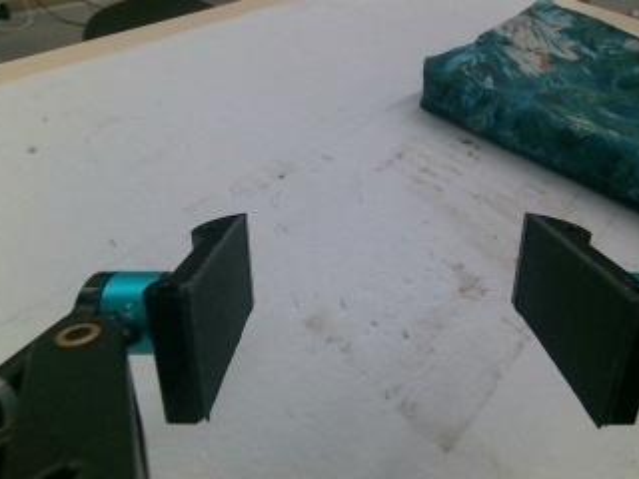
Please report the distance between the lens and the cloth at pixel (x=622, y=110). 29 cm.
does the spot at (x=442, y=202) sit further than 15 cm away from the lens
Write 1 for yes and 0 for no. 1
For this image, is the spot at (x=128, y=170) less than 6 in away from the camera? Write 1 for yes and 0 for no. 0
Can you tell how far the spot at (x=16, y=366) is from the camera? 7 cm.
